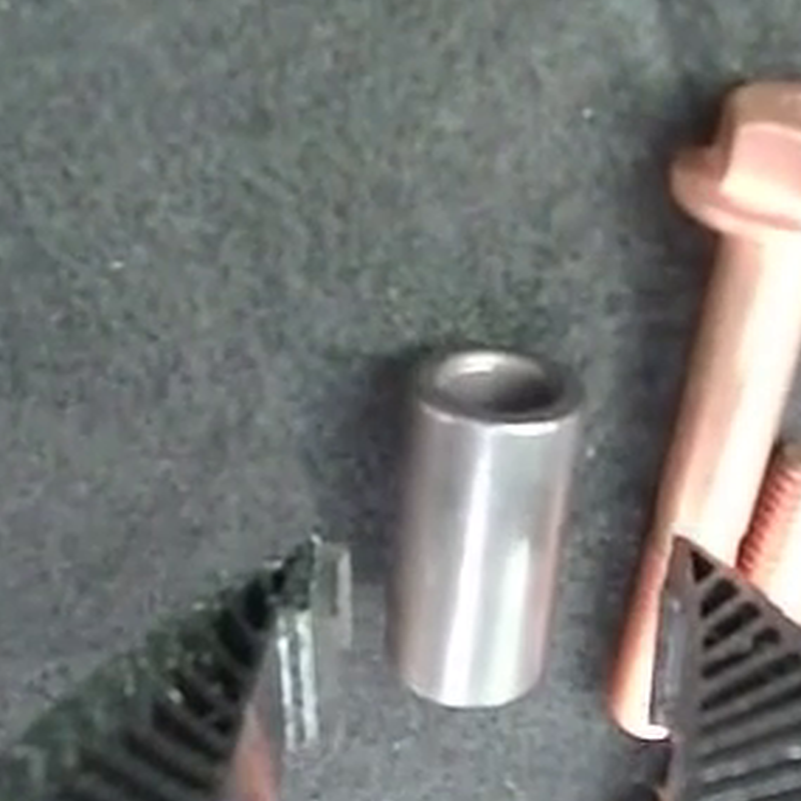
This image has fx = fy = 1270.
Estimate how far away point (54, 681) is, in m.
0.17
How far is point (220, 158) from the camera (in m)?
0.13
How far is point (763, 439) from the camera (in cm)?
13.9
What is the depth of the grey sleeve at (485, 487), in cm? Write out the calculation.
Physical size: about 4.0 cm
Edges: (456, 705), (505, 349)
Apparent size = sqrt((505 - 456)^2 + (705 - 349)^2) = 359 px
Distance = focal length * physical size / apparent size = 1270 * 4.0 / 359 = 14.2 cm
